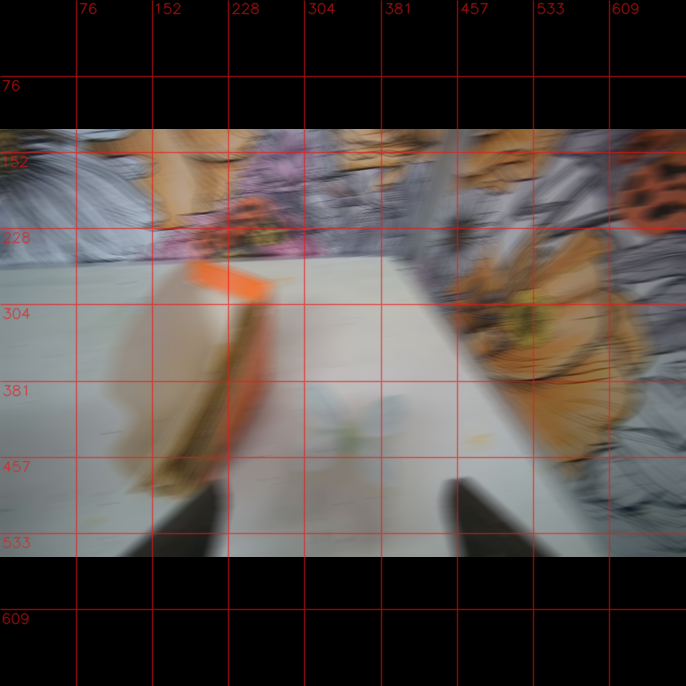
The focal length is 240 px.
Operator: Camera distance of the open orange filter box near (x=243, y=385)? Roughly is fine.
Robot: 6 inches.
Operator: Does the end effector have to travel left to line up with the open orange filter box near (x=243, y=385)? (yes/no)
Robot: Yes.
